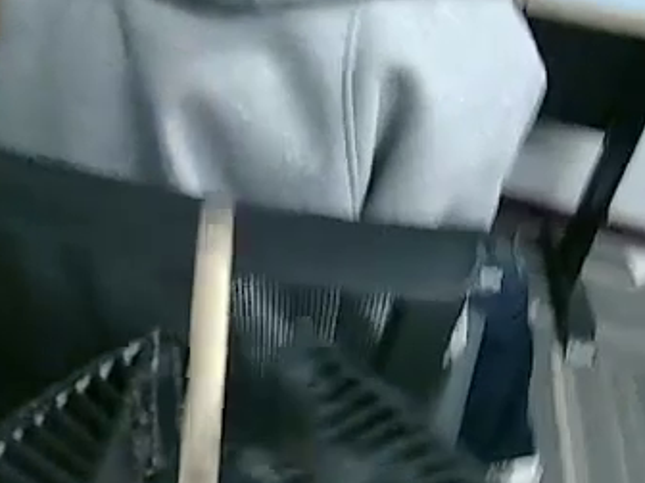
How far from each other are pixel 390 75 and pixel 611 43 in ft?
3.499

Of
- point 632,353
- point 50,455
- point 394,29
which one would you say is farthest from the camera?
point 632,353

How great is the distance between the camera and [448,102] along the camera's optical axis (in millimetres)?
564

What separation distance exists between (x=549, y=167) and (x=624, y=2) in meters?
0.538

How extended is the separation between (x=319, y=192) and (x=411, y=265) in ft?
0.738

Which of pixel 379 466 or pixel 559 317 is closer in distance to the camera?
pixel 379 466

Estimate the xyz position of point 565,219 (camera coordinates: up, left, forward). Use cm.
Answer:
(4.8, -51.9, 192.2)

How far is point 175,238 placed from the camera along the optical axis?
13.57 inches

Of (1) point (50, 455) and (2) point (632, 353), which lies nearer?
(1) point (50, 455)

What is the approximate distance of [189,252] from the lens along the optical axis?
342 millimetres

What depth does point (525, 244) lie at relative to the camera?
1.909 meters

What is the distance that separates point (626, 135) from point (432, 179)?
44.41 inches

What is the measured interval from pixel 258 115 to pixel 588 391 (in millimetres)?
1180

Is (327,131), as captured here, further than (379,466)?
Yes

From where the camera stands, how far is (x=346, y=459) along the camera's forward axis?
0.102 metres

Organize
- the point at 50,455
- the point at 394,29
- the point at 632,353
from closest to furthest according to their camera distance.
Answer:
the point at 50,455 → the point at 394,29 → the point at 632,353

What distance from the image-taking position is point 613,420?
1.513m

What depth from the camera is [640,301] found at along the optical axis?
1.822 metres

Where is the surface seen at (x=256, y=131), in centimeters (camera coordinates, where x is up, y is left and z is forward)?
(7.1, 4.2, 55.3)

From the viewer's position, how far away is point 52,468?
0.098 meters

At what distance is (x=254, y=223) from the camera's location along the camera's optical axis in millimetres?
346

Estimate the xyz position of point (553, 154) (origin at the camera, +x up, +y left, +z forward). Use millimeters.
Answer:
(179, -470, 1823)

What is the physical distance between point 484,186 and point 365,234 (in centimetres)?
27.1
